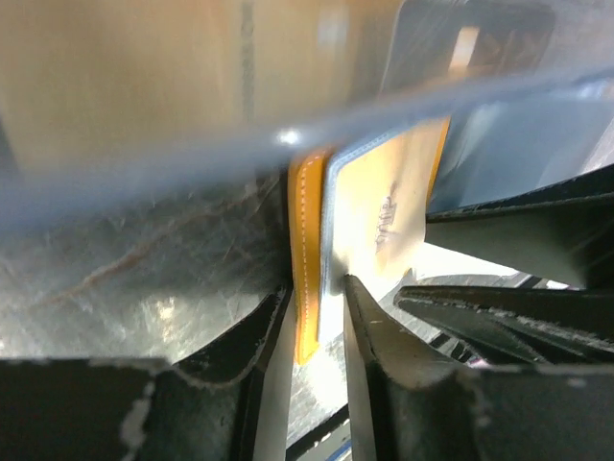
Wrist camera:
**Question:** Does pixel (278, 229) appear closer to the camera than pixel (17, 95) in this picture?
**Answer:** No

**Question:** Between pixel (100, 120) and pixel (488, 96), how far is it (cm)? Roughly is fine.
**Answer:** 14 centimeters

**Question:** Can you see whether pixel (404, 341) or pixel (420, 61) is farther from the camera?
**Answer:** Pixel (420, 61)

